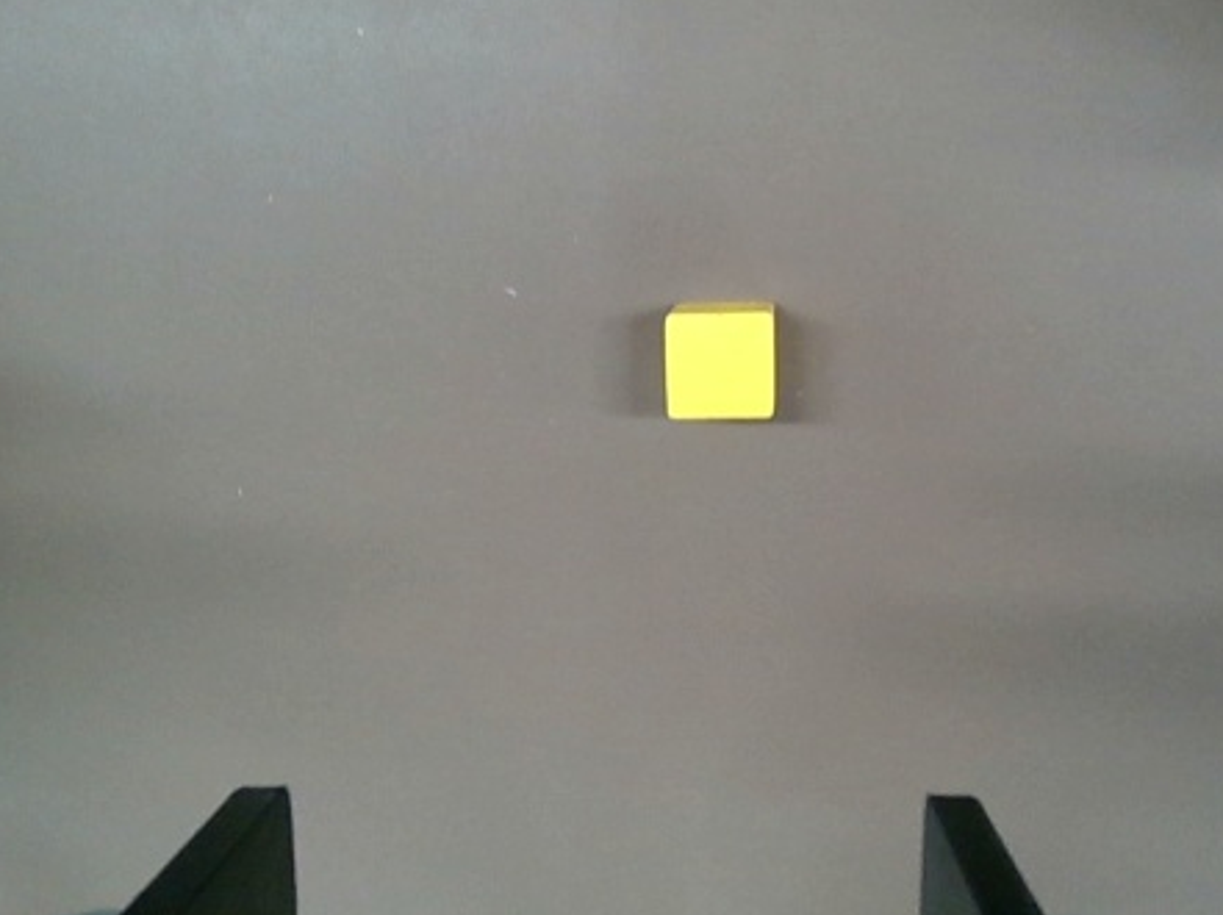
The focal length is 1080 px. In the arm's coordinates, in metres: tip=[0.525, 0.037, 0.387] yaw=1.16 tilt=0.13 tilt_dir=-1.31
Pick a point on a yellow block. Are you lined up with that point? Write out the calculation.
Yellow block: pixel (719, 359)
Spot straight below the gripper: (731, 418)
Error right in the picture: about -0.006 m
Error up in the picture: about 0.028 m
Picture right, in the arm's axes = (cos(yaw), sin(yaw)) = (cos(1.16), sin(1.16)) = (0.399, 0.917)
Picture up, in the arm's axes = (-sin(yaw), cos(yaw)) = (-0.917, 0.399)
Move = error right * picture right + error up * picture up = -0.006 * (0.399, 0.917) + 0.028 * (-0.917, 0.399) = (-0.028, 0.006) m
Goal = tip + move = (0.525, 0.037) + (-0.028, 0.006) = (0.497, 0.043) m
Length of the move = sqrt((-0.028)^2 + 0.006^2) = 0.029 m
Lined up (within 0.02 m)? 0.029 >= 0.02, so no
